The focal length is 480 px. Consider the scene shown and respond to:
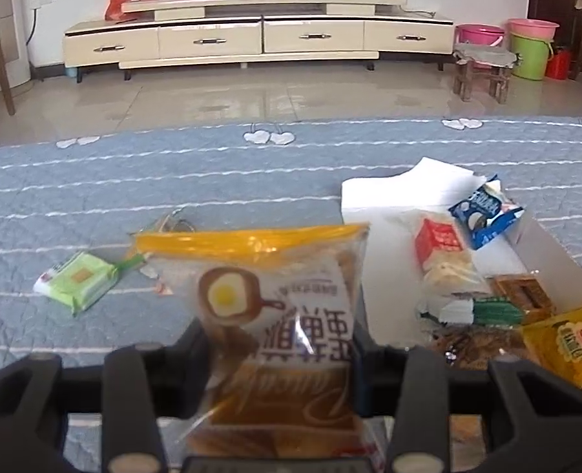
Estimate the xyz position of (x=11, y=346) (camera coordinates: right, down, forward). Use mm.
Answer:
(-213, 87, 322)

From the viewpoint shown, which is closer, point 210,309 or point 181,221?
point 210,309

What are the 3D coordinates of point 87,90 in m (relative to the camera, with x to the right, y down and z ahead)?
(-1.141, -0.812, 2.461)

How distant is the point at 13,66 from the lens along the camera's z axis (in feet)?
8.082

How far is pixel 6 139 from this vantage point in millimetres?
1906

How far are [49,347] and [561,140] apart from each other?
709 millimetres

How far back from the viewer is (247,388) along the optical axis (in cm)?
11.9

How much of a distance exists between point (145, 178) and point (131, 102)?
6.300 feet

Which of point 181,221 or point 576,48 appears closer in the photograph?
point 181,221

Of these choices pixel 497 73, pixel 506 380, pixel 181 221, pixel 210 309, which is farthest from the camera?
pixel 497 73

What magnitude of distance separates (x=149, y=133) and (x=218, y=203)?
0.218 m

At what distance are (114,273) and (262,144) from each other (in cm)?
28.9

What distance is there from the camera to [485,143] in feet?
2.041

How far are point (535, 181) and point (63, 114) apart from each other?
2.218 meters

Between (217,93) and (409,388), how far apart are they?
7.813ft

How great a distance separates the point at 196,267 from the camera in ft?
0.400

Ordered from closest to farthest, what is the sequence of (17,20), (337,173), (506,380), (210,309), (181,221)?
(506,380) < (210,309) < (181,221) < (337,173) < (17,20)

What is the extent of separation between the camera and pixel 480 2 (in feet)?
8.406

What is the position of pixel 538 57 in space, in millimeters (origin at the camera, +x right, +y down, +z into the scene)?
(1518, -1068, 2532)

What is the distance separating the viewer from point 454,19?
103.12 inches

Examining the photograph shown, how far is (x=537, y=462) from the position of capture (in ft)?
0.194

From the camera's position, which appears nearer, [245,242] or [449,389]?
[449,389]

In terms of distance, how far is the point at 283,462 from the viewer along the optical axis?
0.064 meters
